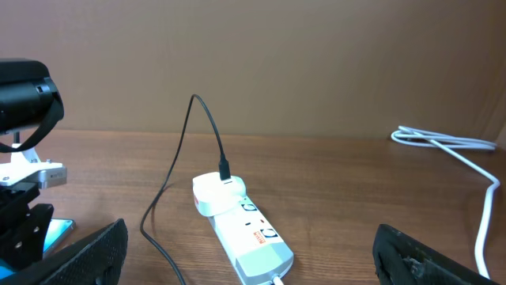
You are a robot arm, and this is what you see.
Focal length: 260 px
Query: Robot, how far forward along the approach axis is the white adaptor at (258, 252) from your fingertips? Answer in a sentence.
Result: For the fingertips to be even with the white adaptor at (258, 252), the arm must advance 0.137 m.
